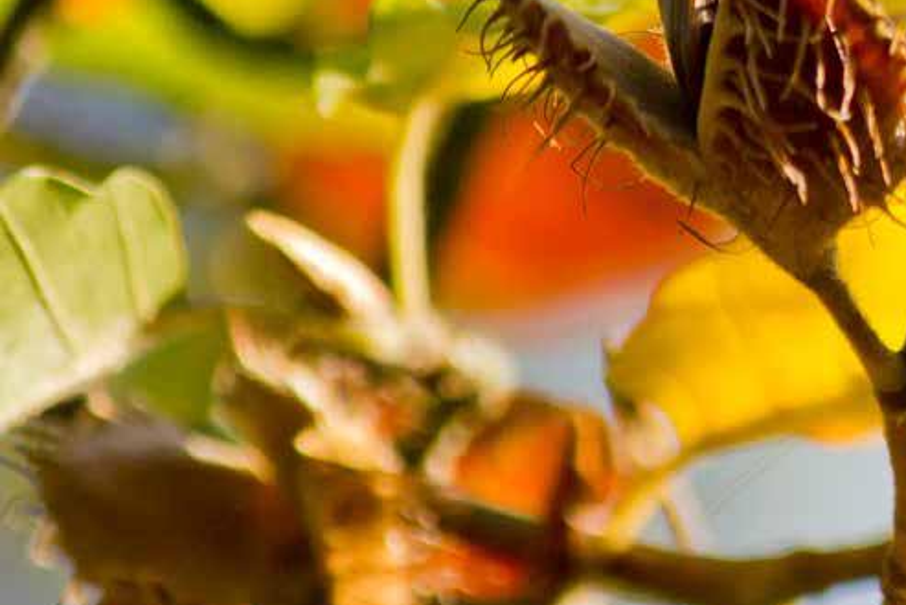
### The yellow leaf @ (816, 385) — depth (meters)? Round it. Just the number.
0.24

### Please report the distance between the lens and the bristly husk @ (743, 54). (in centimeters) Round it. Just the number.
18

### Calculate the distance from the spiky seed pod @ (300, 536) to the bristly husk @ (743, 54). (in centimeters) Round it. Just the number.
7

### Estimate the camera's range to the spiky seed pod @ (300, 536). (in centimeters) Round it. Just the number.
23

